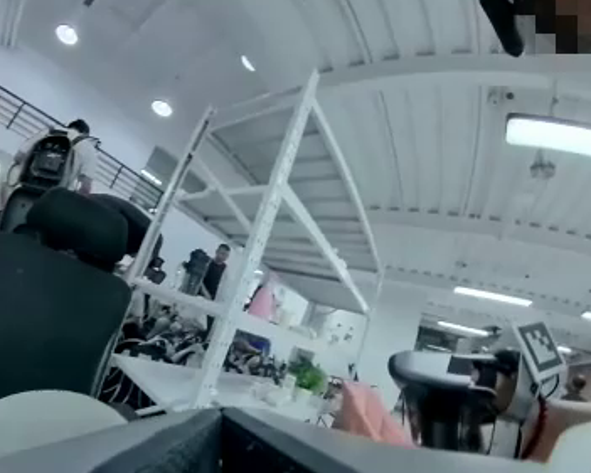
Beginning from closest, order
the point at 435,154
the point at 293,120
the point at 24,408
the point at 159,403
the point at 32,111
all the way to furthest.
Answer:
the point at 24,408
the point at 159,403
the point at 293,120
the point at 435,154
the point at 32,111

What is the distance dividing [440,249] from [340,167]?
3.213 metres

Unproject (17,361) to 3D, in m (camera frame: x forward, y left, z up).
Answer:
(0.365, 0.757, -0.325)

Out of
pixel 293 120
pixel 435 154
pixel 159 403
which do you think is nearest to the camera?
pixel 159 403

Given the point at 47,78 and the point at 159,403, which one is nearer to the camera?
the point at 159,403

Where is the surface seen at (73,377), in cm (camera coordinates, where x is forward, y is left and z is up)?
(48.2, 65.2, -41.6)

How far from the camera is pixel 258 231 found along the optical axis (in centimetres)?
69.6

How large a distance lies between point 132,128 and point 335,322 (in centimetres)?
675.4

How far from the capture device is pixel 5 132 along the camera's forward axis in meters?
2.996

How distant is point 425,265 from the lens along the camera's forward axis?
4390 mm

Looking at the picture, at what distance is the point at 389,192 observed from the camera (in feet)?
9.984

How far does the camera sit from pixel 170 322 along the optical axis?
1909 mm

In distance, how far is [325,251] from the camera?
112.6cm

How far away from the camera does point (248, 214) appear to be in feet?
3.459

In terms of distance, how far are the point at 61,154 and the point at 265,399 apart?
75.76 inches

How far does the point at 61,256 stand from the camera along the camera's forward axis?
0.565m

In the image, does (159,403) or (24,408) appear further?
(159,403)

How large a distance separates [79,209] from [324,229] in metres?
1.605

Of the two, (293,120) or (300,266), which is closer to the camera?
(293,120)

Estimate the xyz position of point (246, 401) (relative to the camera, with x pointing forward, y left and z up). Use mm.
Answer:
(976, 186, -745)

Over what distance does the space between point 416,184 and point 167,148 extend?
6.489 meters

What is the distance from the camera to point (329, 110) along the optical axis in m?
2.212

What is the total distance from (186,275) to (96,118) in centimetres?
650.0
